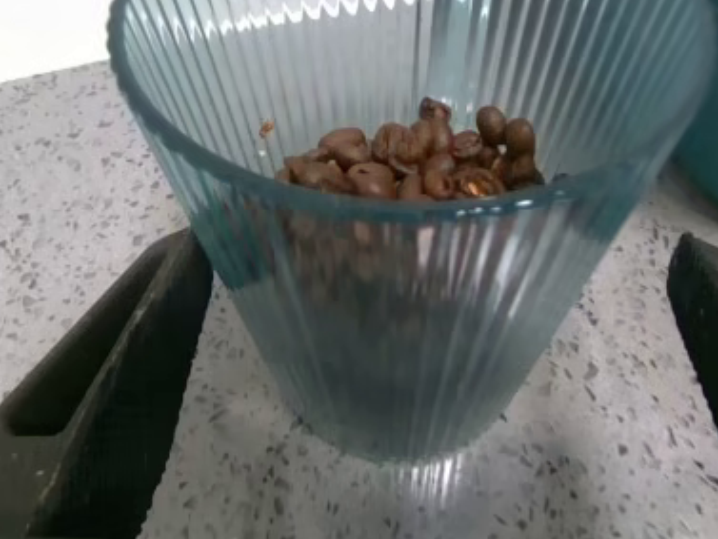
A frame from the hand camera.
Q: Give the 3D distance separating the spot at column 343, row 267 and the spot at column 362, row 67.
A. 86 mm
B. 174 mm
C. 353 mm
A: A
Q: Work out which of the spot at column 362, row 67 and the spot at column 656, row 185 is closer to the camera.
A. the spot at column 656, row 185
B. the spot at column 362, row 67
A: B
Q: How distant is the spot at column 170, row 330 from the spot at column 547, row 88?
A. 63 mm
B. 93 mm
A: B
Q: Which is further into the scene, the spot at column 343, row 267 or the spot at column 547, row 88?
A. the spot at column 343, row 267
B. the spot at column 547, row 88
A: B
